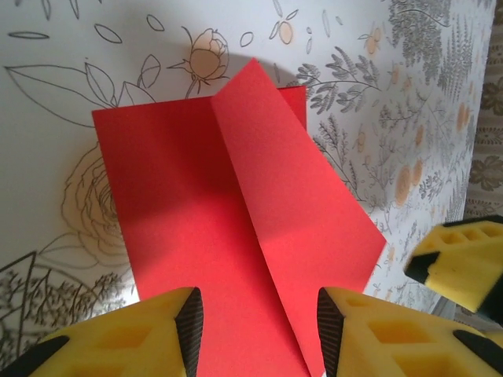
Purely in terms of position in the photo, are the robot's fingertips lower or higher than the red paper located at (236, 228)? lower
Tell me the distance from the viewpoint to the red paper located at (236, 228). 124 mm
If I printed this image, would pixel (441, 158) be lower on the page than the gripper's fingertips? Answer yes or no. no
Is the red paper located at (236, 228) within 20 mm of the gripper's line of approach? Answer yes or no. yes
